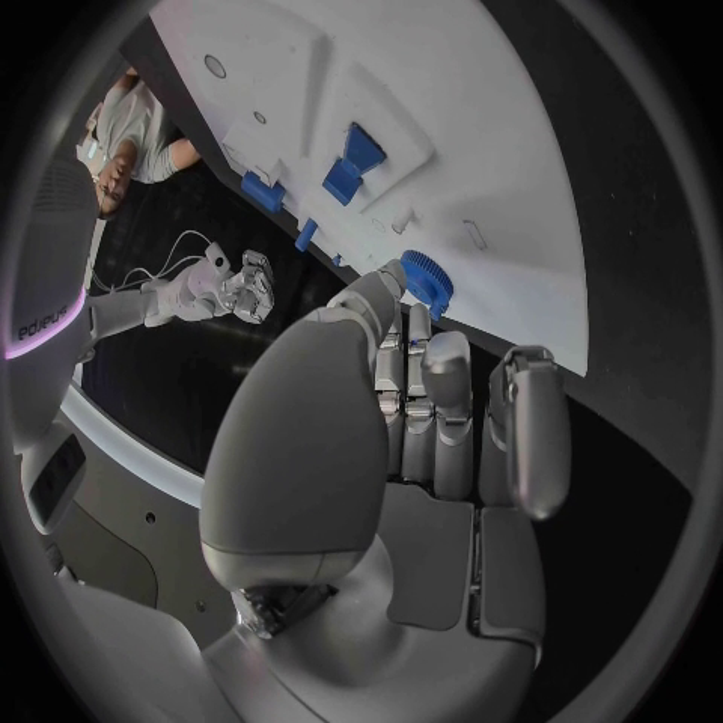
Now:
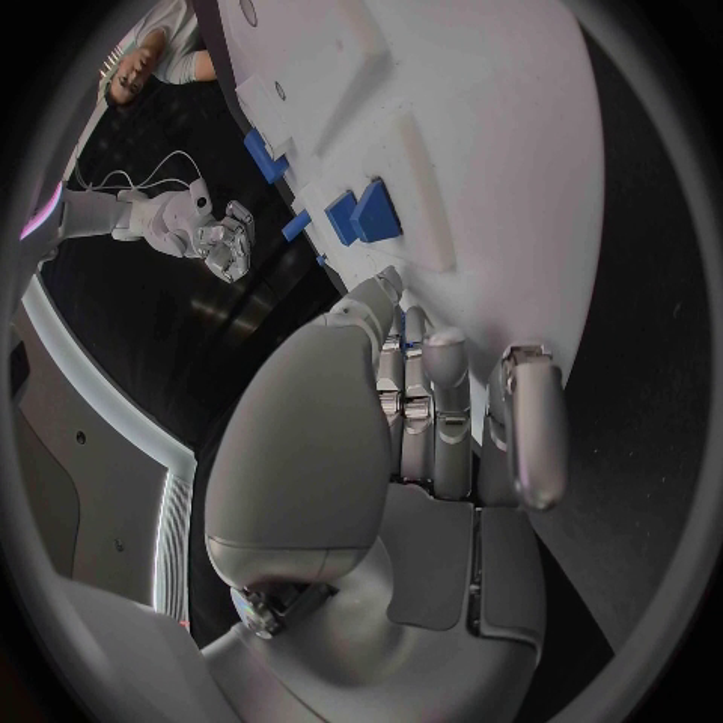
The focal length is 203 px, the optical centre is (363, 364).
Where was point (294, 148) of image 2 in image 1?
[285, 167]
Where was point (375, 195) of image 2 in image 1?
[354, 134]
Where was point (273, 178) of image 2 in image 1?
[274, 207]
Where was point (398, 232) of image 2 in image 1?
[382, 156]
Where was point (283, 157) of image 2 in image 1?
[278, 183]
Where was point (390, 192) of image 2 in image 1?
[364, 126]
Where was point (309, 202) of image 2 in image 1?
[310, 207]
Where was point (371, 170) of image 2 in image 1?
[345, 124]
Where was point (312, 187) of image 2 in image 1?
[309, 194]
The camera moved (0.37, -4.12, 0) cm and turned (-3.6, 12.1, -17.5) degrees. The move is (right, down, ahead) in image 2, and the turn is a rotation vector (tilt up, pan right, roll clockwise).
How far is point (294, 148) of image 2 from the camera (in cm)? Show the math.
Same point in image 1: (285, 167)
Lens distortion: too large to triangulate
Depth by eye ≈ 15.0 cm
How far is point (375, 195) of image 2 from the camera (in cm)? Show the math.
Same point in image 1: (354, 134)
Lens distortion: too large to triangulate
Depth by eye ≈ 7.3 cm
